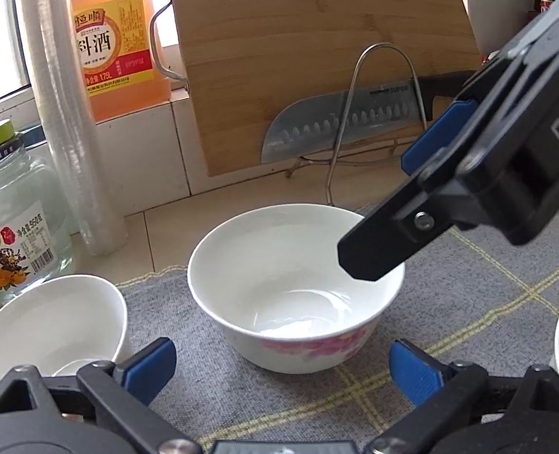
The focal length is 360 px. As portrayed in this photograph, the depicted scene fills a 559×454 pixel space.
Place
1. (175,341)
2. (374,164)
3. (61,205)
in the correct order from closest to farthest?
(175,341)
(61,205)
(374,164)

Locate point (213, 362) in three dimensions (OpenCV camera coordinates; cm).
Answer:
(-3.7, 7.6, 19.1)

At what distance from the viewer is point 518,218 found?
0.197 ft

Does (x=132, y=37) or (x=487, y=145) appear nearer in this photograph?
(x=487, y=145)

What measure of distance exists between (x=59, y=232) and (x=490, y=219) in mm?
315

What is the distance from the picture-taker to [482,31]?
44.0 cm

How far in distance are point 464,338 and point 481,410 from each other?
0.403 ft

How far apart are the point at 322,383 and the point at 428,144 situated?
13.8 centimetres

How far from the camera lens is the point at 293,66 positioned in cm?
29.9

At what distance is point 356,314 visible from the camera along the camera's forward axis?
20.2 centimetres

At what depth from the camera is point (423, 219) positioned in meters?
0.098

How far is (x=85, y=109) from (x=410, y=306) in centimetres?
29.4

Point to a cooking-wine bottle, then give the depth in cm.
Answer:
[113, 29], 28.7 cm

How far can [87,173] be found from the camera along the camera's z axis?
281mm

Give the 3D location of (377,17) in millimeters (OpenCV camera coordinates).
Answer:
(100, -221, 322)

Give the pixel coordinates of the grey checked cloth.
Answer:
[505, 280]

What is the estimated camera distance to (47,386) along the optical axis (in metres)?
0.078

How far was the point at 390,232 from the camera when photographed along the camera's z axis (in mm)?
111

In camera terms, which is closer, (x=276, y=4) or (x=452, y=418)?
(x=452, y=418)
